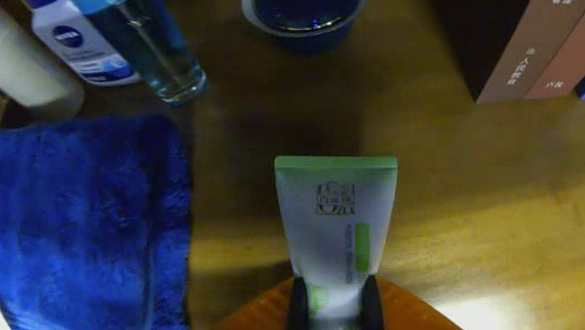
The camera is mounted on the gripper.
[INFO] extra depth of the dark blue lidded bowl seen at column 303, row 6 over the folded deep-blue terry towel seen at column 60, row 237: 1.7 in
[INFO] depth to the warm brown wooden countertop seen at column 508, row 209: 6.9 in
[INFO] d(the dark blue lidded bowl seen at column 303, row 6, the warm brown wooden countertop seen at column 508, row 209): 6.9 in
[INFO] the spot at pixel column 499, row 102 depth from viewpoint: 7.7 in
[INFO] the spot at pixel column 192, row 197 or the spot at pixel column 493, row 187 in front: the spot at pixel column 493, row 187
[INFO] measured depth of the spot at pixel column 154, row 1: 6.2 in
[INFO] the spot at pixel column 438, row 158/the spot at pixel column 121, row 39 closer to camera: the spot at pixel column 121, row 39
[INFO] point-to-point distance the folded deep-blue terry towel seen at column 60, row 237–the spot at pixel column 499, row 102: 10.2 in
